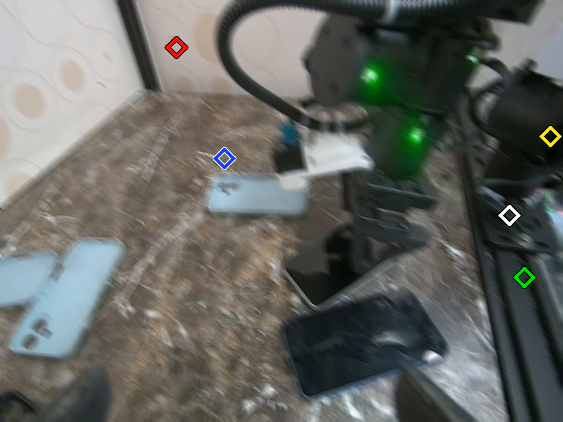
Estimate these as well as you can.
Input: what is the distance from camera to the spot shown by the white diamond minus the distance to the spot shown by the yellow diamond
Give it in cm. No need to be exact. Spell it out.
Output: Six centimetres.
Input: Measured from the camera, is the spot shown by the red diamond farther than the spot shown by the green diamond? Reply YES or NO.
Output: YES.
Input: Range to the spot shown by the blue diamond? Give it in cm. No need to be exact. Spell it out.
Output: Fifty-two centimetres.
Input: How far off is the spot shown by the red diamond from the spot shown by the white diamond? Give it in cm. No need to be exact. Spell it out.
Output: Seventy-six centimetres.
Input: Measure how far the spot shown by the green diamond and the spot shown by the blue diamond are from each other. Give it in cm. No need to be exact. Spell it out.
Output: Forty-three centimetres.
